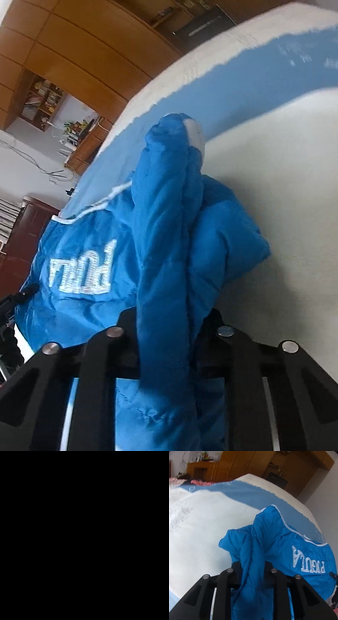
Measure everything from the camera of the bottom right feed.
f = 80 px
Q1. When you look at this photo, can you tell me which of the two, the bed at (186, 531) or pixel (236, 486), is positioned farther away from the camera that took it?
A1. Pixel (236, 486)

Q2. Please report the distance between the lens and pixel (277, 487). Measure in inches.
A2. 28.7 inches

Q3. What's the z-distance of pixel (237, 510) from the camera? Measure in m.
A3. 0.243 metres

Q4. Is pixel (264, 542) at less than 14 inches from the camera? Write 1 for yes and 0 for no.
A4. 1

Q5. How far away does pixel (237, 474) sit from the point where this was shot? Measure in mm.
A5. 1419 millimetres

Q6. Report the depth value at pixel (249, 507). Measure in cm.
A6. 27.7 centimetres

